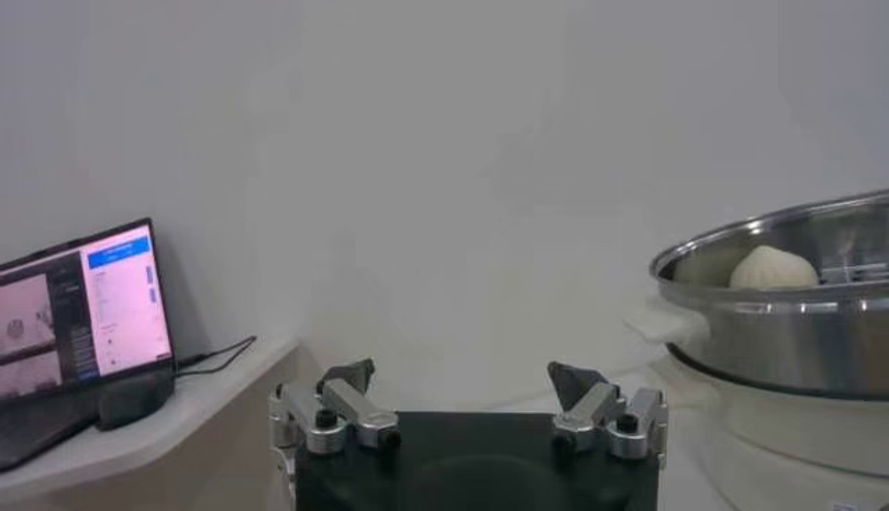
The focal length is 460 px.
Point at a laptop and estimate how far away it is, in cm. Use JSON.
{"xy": [85, 332], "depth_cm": 75.4}
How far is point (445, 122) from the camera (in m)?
0.701
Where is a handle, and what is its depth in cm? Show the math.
Location: (661, 321)
Edges: (630, 310), (704, 339)
Size in the image = √((704 - 630)² + (339 - 310)²) = 79 px
Actual size ≈ 6.7 cm
Depth = focal length · actual size / size in the image = 460 · 6.7 / 79 = 39.0 cm
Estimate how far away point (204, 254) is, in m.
0.772
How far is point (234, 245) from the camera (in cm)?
76.4
